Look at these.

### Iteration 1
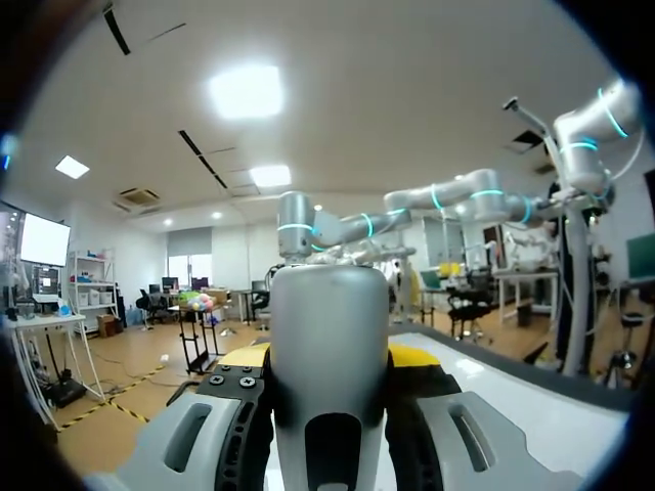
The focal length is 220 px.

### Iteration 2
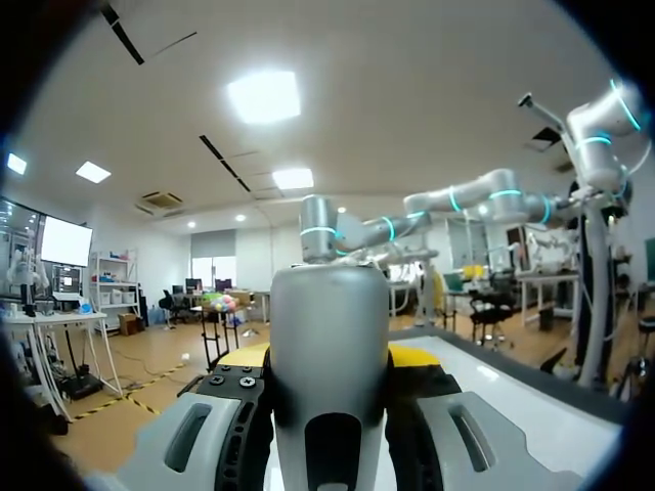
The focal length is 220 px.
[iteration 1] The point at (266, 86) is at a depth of 4.5 feet.
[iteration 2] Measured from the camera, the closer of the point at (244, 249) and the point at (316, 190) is the point at (316, 190).
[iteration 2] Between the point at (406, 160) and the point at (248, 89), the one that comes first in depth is the point at (248, 89).
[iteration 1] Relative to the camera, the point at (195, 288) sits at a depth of 14.6 feet.
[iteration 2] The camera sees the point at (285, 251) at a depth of 16.5 feet.
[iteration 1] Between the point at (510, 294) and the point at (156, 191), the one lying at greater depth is the point at (510, 294).
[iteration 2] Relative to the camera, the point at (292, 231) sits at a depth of 16.7 feet.
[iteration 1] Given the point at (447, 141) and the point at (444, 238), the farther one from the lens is the point at (444, 238).
